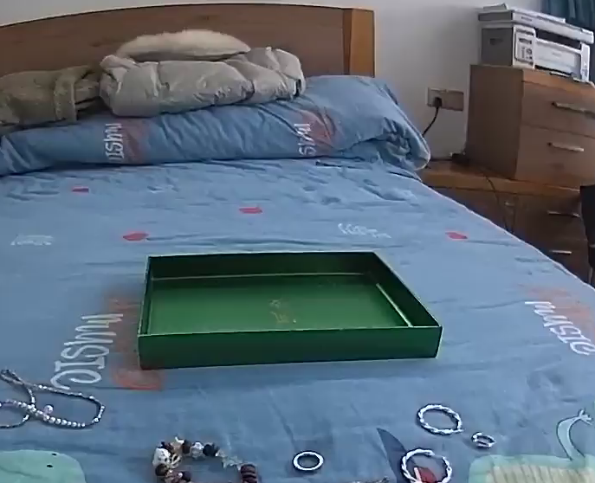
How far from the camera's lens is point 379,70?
2.064 m

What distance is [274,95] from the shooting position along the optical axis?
5.146 ft

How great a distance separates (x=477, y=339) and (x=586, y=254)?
1.800 m

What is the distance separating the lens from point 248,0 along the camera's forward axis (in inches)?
74.15

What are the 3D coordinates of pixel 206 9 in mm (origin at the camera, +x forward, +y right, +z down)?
(1819, -288, -864)

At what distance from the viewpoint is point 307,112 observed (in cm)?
157.0

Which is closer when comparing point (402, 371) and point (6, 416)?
point (6, 416)

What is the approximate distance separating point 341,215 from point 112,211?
0.437m

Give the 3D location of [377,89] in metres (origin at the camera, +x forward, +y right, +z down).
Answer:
(1.810, 0.290, -0.535)

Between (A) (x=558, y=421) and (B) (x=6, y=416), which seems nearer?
(B) (x=6, y=416)

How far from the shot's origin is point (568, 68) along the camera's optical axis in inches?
74.53

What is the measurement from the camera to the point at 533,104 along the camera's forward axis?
1811 millimetres

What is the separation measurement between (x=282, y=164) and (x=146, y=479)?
1208mm

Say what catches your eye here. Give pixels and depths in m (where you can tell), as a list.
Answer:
- bead bracelet [210, 468]
- empty green tray [287, 349]: 0.488 m
- silver chain [47, 405]

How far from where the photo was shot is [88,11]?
1764 millimetres

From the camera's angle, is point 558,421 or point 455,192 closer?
point 558,421

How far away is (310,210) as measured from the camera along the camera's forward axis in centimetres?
103.4

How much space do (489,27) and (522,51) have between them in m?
0.219
